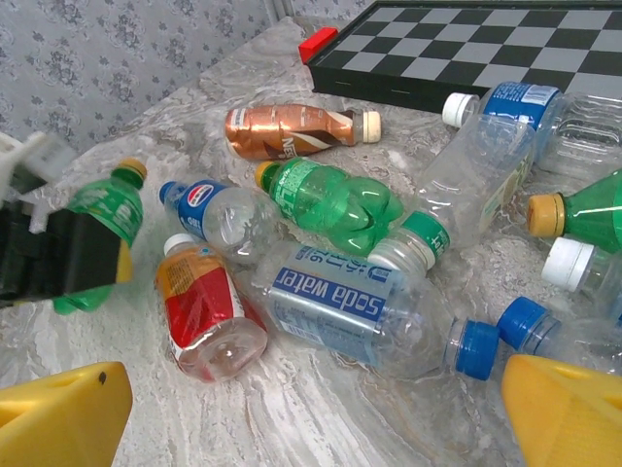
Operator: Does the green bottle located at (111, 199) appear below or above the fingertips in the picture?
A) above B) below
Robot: A)
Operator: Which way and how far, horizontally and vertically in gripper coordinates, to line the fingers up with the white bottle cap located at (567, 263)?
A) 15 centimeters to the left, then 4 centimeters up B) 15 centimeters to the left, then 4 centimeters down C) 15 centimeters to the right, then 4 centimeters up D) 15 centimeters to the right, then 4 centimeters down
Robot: D)
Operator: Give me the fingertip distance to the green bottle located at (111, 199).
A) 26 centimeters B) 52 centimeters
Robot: A)
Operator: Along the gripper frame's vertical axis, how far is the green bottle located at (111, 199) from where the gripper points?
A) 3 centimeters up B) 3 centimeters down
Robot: B)
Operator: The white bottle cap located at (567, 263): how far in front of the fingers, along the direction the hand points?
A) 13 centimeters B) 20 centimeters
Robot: A)
